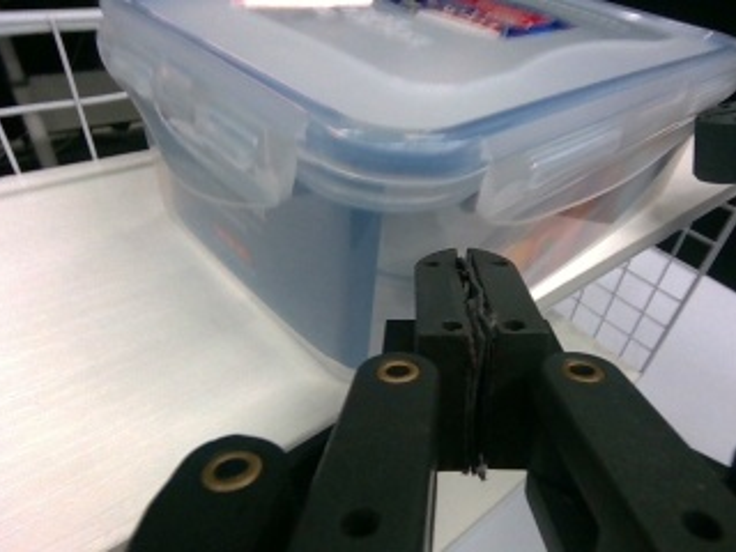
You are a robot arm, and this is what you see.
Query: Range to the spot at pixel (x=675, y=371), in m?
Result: 0.400m
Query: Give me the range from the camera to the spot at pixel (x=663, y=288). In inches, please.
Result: 19.2in
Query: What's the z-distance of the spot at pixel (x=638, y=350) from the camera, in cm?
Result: 41.5cm
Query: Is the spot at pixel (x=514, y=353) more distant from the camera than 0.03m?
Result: Yep
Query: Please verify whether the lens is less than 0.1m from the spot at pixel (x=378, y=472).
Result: Yep
